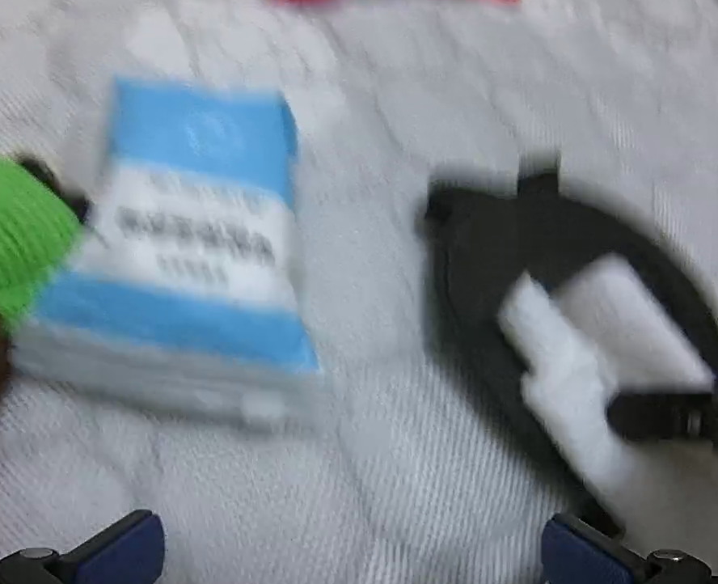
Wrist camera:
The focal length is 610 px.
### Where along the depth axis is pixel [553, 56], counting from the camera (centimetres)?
About 35.4 cm.

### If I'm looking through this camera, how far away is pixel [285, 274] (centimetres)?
17.3 cm.

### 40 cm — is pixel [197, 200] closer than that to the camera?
Yes

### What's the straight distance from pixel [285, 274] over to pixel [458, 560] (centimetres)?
10.7 cm

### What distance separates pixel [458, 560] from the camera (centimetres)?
Approximately 18.4 cm.

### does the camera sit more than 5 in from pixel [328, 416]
Yes

